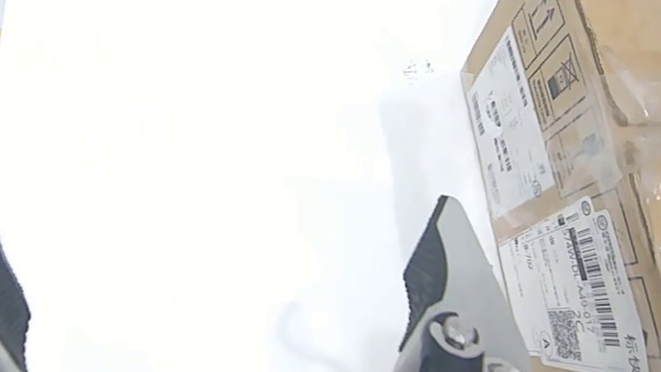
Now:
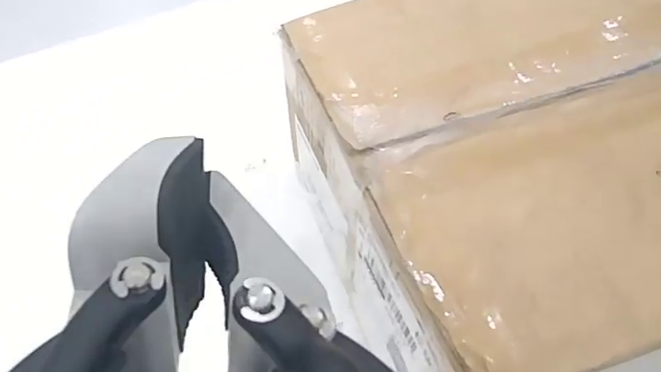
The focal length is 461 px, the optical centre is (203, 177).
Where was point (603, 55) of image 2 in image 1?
out of view
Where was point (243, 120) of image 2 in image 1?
[404, 10]
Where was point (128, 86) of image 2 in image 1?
out of view
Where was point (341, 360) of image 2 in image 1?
on the gripper
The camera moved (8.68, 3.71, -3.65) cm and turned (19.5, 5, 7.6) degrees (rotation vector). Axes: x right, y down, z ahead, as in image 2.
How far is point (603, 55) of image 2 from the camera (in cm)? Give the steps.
Match in image 1: out of view, so can't triangulate
Estimated depth ~ 24.2 cm
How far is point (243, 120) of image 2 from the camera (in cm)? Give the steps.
Match in image 1: (404, 10)
Lens distortion: small
Corrected for the turn = (404, 10) rotated by (-19.5, -5, -7.6) degrees = (335, 156)
Parallax in x = 335 - 243 = 92 px
Pixels from centre = 335 - 203 = 132 px
Depth = (focal length * move right - pixels from centre * move ahead) / parallax = (461 * 8.68 - 132 * (-3.65)) / 92 = (4001.48 - (-481.8)) / 92 = 4483.28 / 92 = 48.7 cm
